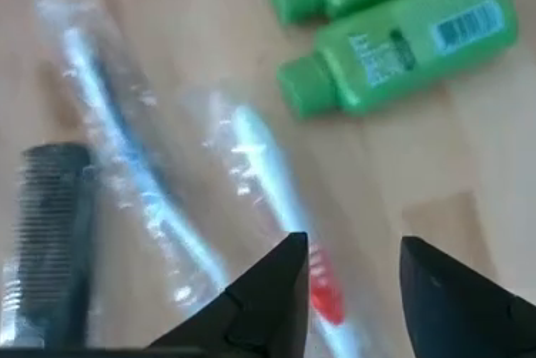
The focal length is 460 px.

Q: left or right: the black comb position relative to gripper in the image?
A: Left.
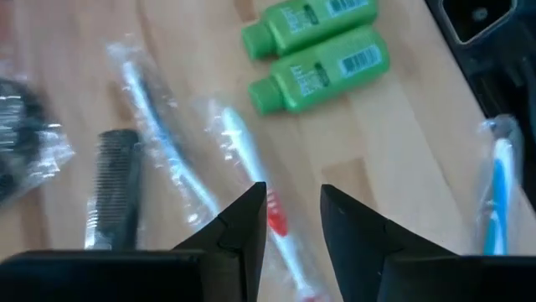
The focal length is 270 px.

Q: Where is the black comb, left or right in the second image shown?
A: Left.
